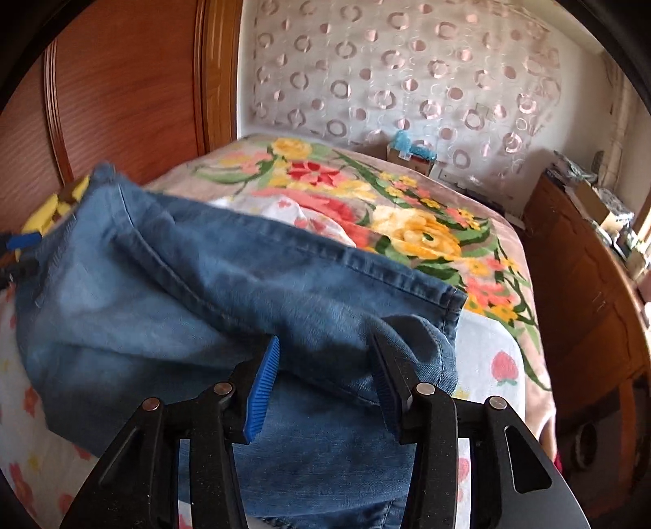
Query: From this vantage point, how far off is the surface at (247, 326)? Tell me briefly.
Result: Maybe 0.13m.
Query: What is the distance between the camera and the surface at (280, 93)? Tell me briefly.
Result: Close to 1.50m.
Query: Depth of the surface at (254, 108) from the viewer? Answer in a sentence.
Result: The surface at (254, 108) sits about 1.64m away.
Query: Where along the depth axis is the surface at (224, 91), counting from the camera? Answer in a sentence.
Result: I'd estimate 1.41m.
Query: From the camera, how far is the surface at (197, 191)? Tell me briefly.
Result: Somewhere near 0.64m.
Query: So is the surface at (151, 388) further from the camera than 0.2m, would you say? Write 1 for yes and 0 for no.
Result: 0
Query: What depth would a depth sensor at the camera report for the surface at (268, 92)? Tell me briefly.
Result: About 1.51m from the camera.
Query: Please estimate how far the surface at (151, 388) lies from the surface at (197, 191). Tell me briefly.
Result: About 0.68m, straight-line.
